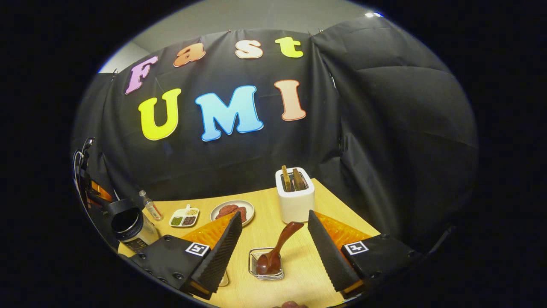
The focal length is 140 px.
3D distance between pixel 271,143 and pixel 203,92: 22 inches
the white holder at 294,201 depth: 16 inches
the dark wooden spoon at 277,248 depth (from camera): 9 inches
